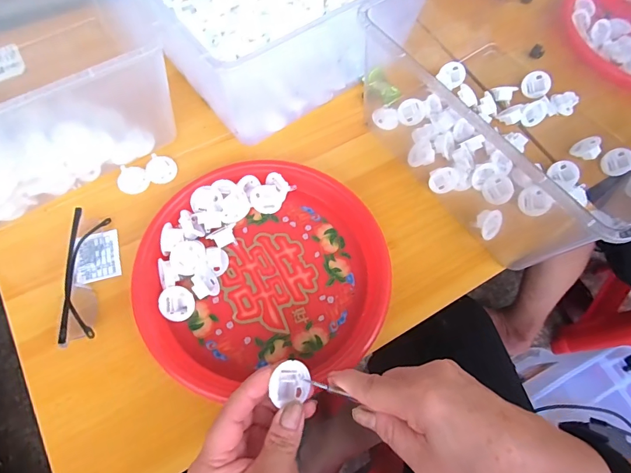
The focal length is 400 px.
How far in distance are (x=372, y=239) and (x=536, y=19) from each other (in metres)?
0.445

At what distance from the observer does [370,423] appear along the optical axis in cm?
26.6

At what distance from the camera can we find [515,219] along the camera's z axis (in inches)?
17.66

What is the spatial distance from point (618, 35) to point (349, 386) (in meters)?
0.607

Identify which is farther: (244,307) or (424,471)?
(244,307)

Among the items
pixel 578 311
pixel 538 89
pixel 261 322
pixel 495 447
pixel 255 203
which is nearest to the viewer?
pixel 495 447

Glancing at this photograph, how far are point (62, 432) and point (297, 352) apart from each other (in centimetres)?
20.8

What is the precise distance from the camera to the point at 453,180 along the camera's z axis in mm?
442

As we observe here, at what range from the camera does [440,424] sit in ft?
0.750

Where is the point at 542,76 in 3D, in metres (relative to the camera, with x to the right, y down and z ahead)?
(0.286, -0.203, 0.503)

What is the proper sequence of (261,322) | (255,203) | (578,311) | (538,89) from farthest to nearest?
(578,311) > (538,89) > (255,203) > (261,322)

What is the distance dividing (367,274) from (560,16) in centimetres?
48.4

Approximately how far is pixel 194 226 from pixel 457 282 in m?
0.276

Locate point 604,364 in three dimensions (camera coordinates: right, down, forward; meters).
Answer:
(0.459, 0.204, 0.634)

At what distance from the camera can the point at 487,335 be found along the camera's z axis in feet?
1.649

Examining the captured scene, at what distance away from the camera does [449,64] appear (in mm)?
512

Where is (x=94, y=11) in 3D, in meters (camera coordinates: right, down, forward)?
(-0.293, -0.298, 0.528)

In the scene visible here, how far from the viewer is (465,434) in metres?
0.225

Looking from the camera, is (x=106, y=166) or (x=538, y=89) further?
(x=538, y=89)

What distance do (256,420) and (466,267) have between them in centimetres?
26.0

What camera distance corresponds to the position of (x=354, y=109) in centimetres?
48.6

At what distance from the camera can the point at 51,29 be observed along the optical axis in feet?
1.754

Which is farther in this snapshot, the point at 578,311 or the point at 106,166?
the point at 578,311
